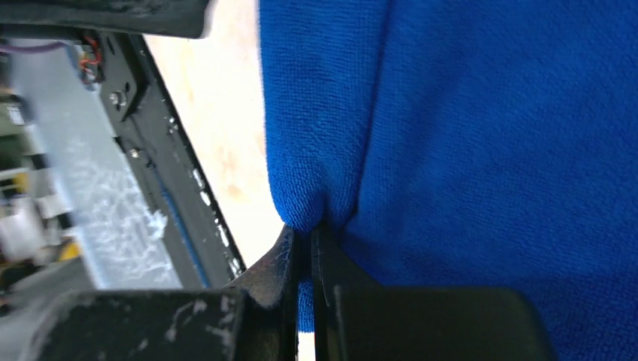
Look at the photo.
### What's the z-distance of the surface at [143, 219] from the camera in inches? Round it.
13 in

### between the surface at [206, 221] and the surface at [279, 64] which is further from camera
The surface at [206, 221]

### Who's farther from the camera here, the surface at [341, 213] or the surface at [194, 272]?
The surface at [194, 272]

### Guess how far the surface at [281, 140] is from the lens. Give it in inches. Round it.
5 in

